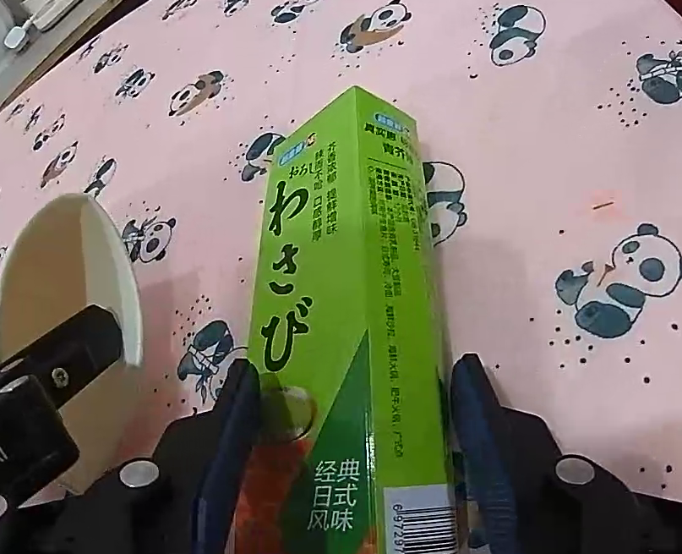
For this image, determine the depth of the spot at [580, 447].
Approximately 106 millimetres.
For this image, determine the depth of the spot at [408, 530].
Approximately 91 millimetres.
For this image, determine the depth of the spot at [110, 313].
Approximately 151 millimetres.
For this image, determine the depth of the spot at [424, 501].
Approximately 95 millimetres.
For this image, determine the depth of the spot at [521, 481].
Approximately 77 millimetres.
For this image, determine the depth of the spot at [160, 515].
Approximately 73 millimetres.
